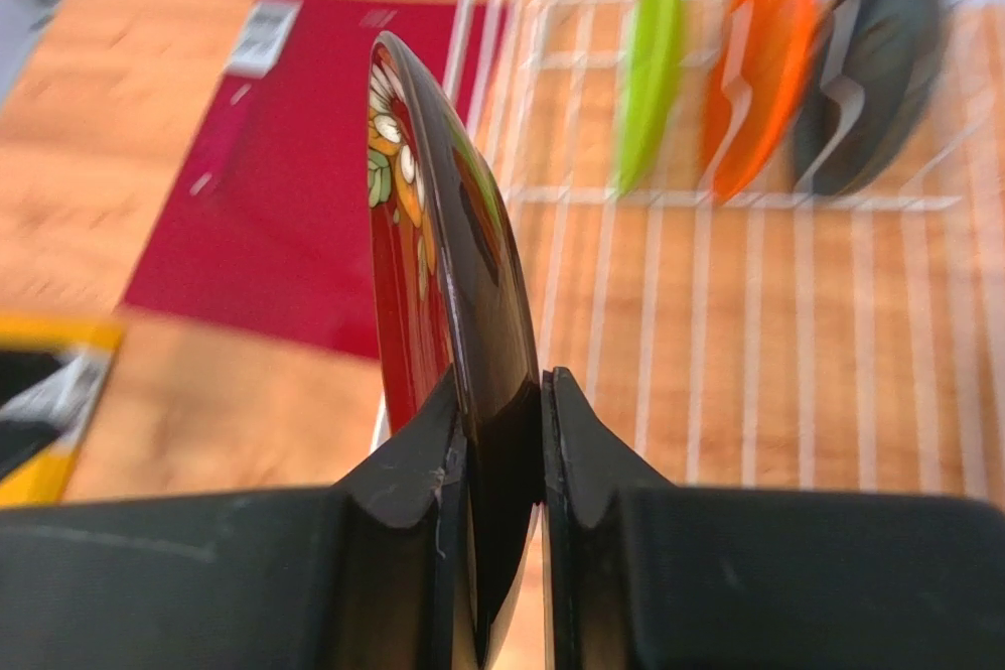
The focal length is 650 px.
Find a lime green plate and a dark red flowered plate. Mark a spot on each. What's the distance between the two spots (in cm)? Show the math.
Lime green plate: at (658, 21), depth ≈ 35.7 cm
Dark red flowered plate: at (452, 303), depth ≈ 10.9 cm
Gap in the image plane ≈ 18.0 cm
Depth gap = 35.7 - 10.9 = 24.8 cm
Total distance = √(gap in the image plane² + depth gap²) = √(18.0² + 24.8²) = 30.6 cm
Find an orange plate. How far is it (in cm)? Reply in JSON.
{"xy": [778, 13], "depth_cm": 33.0}
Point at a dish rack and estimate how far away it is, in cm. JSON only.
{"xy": [872, 341], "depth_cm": 38.2}
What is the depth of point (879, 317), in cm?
38.6
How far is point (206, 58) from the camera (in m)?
0.58
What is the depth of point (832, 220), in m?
0.41
